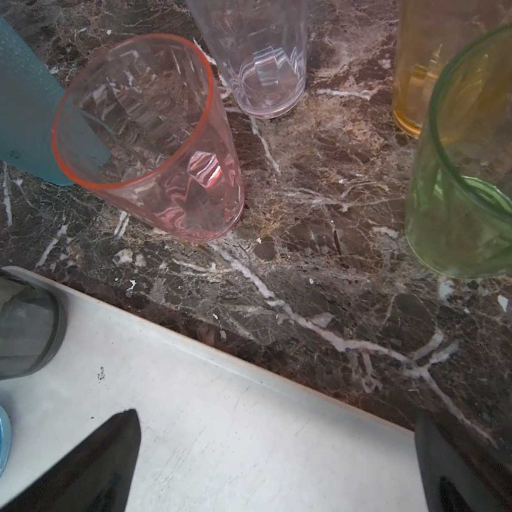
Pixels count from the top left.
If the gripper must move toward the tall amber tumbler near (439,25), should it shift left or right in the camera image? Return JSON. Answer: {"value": "right"}
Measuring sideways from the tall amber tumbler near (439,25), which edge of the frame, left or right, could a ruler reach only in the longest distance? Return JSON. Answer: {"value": "left"}
